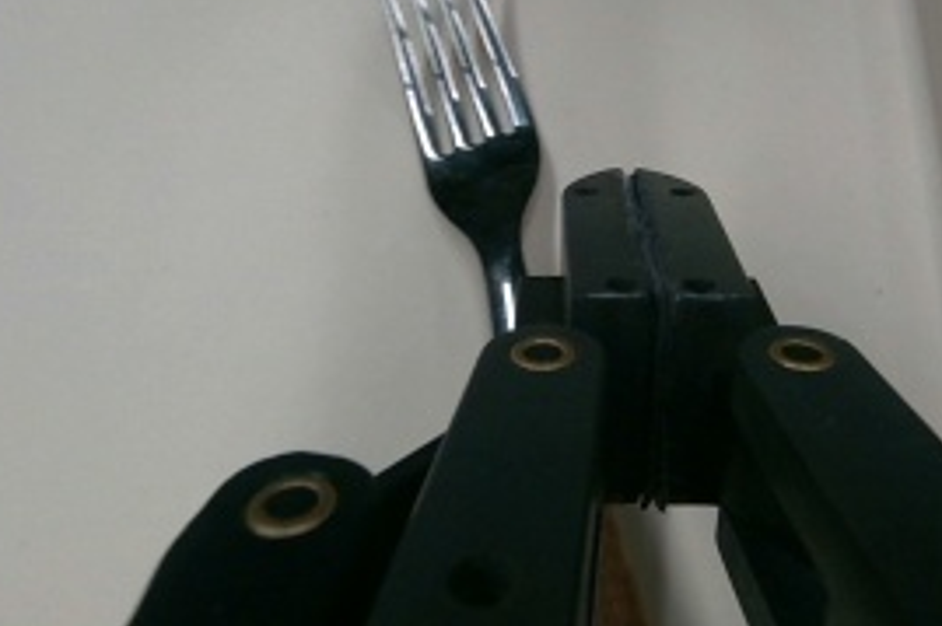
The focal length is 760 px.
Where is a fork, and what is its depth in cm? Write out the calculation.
Location: (478, 134)
Opposite edges: (422, 151), (534, 122)
Span in the image = √((534 − 422)² + (151 − 122)²) = 116 px
True span ≈ 2.4 cm
Distance = focal length × true span / span in the image = 760 × 2.4 / 116 = 15.7 cm
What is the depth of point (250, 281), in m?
0.152
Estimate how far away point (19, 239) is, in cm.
16.7
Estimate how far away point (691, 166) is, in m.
0.144
